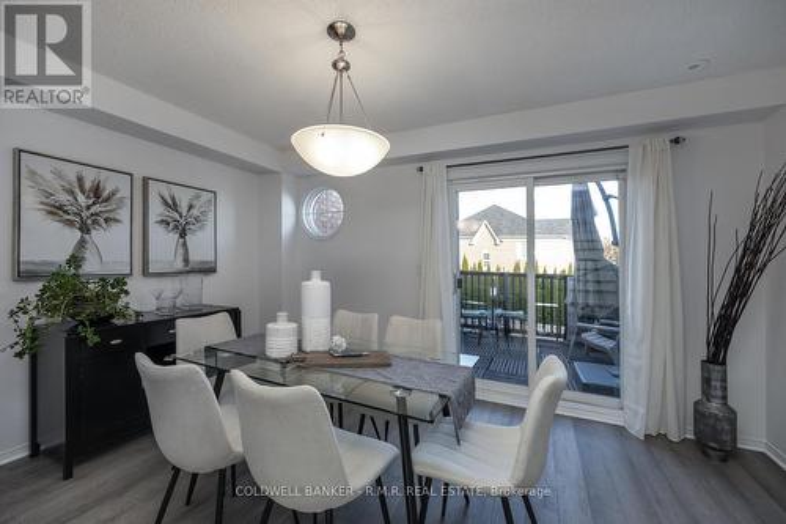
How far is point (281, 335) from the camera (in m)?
1.89
